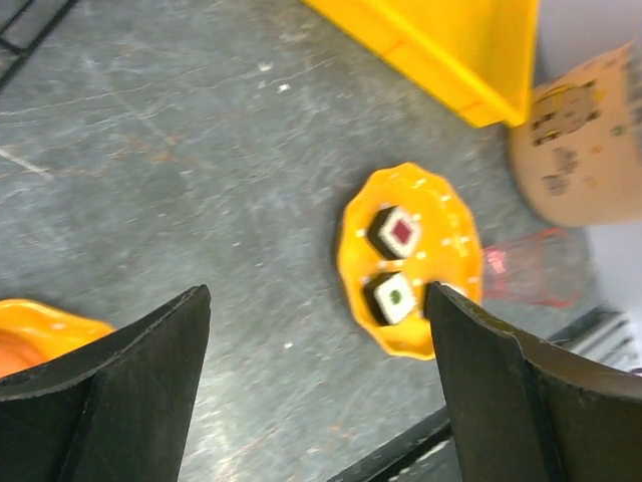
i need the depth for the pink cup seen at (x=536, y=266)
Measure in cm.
58.0
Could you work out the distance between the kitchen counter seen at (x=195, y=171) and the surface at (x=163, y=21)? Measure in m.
0.124
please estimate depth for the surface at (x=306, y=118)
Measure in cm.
41.1
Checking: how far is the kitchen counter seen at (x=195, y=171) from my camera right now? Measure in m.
0.346
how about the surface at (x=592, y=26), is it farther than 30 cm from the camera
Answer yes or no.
yes
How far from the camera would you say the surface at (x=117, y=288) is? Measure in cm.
30.4
